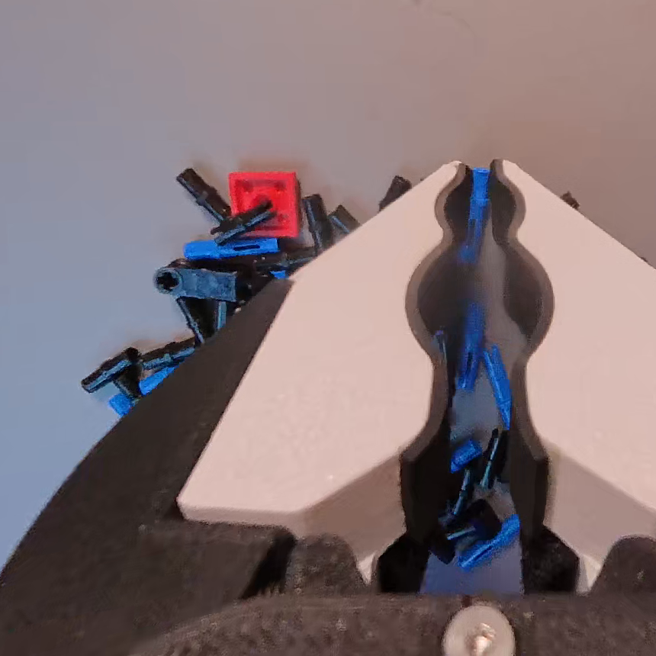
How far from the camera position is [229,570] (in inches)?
2.67

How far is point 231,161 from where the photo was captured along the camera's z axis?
161 mm

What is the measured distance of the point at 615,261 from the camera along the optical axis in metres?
0.09

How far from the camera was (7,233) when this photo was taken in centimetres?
18.4

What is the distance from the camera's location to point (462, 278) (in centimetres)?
15.6

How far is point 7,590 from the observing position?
7.1 cm

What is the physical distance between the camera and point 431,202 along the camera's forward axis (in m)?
0.11

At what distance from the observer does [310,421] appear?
0.260 feet
